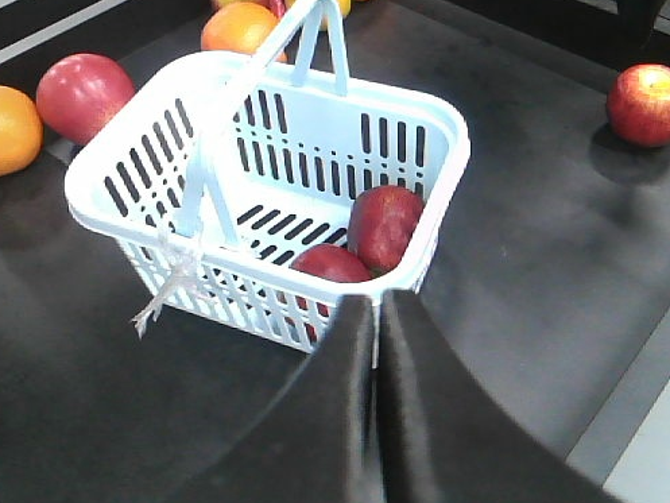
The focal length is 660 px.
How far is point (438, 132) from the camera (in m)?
0.526
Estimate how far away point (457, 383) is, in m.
0.085
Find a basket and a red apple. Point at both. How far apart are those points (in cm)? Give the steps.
Basket: at (233, 165), depth ≈ 65.4 cm
Red apple: at (650, 96), depth ≈ 63.8 cm
Gap across the image ≈ 40.8 cm
Depth gap = 65.4 - 63.8 = 1.6 cm
Distance = √(gap across the image² + depth gap²) = √(40.8² + 1.6²) = 40.8 cm
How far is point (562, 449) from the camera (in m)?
0.483
